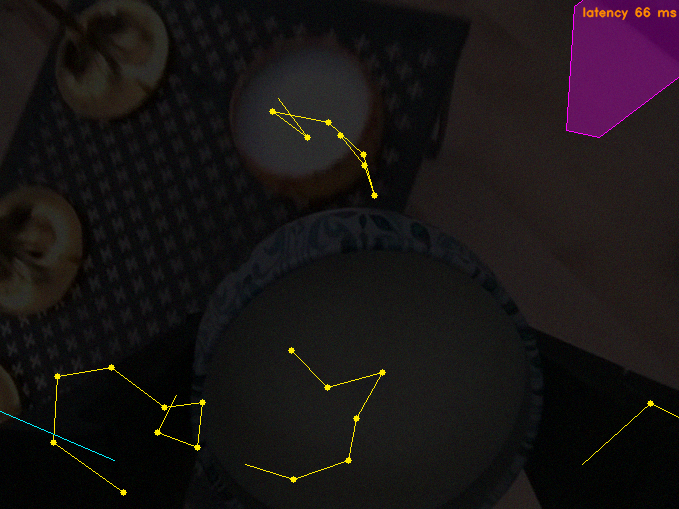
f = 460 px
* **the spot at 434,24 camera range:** 21 cm
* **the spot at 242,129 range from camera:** 18 cm
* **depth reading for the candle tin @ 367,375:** 8 cm
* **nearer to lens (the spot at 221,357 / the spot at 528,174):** The spot at 221,357
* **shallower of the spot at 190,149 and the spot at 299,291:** The spot at 299,291
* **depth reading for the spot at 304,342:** 8 cm
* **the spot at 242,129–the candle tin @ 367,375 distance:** 13 cm
